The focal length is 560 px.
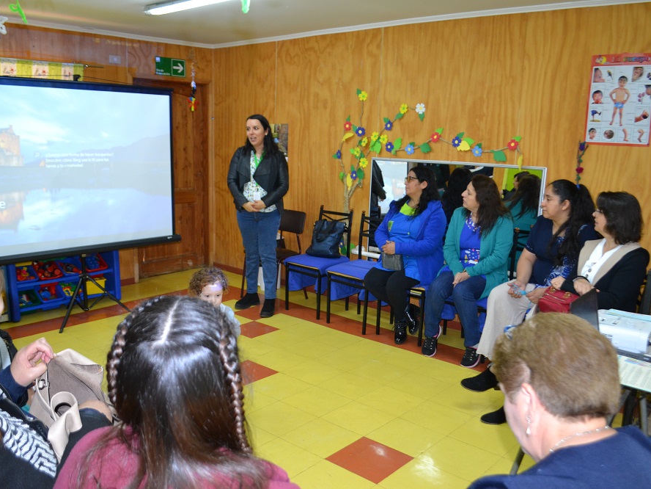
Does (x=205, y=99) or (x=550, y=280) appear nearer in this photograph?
(x=550, y=280)

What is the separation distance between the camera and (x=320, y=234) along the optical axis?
5.16 metres

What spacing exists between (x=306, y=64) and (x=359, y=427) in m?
3.82

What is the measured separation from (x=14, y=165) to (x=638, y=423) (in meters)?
4.40

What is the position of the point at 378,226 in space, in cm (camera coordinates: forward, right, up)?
(488, 46, 16)

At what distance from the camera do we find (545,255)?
12.5 ft

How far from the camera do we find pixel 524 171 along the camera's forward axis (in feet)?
14.2

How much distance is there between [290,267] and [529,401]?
12.9 feet

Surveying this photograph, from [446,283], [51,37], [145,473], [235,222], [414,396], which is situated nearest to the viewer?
[145,473]

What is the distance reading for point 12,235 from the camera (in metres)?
4.19

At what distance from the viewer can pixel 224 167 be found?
657 cm

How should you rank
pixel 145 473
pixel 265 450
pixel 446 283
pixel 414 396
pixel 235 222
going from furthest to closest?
pixel 235 222, pixel 446 283, pixel 414 396, pixel 265 450, pixel 145 473

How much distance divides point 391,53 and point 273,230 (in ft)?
6.19

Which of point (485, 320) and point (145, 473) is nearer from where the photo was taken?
point (145, 473)

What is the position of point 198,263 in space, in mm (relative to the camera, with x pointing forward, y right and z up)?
(6920, -1574, -231)

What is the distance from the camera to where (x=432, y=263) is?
440cm

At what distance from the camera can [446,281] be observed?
164 inches

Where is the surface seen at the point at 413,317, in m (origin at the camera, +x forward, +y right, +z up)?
(4.64, 0.72, -0.60)

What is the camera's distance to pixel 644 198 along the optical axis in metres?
3.92

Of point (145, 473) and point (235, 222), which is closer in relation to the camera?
point (145, 473)

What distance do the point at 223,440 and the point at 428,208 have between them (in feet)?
11.9

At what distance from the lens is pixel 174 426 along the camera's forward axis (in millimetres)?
864

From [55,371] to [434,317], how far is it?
2.95 meters
